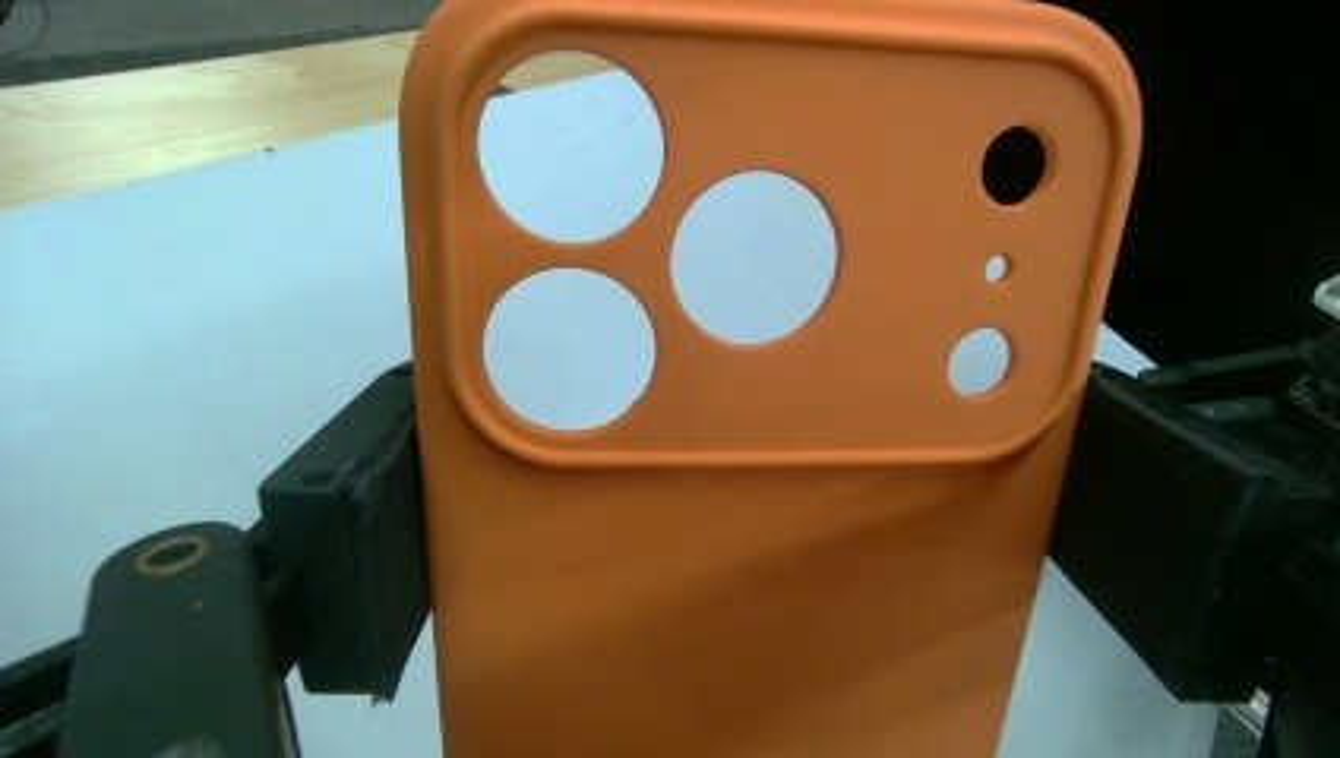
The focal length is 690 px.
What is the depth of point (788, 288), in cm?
39.9
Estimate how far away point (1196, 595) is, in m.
0.071
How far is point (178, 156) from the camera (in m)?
0.339
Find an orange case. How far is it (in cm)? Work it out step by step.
Location: (737, 566)
Edges: (418, 378), (1082, 378)
Span in pixels = 1082 - 418 = 664 px
True span ≈ 7.5 cm
Depth = focal length × true span / span in pixels = 690 × 7.5 / 664 = 7.8 cm
